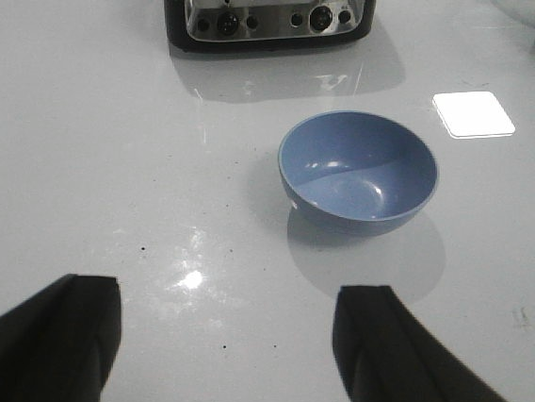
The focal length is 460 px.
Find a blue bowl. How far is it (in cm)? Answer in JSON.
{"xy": [358, 174], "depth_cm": 45.4}
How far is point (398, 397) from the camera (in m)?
0.075
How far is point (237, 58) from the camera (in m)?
0.601
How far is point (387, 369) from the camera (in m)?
0.081
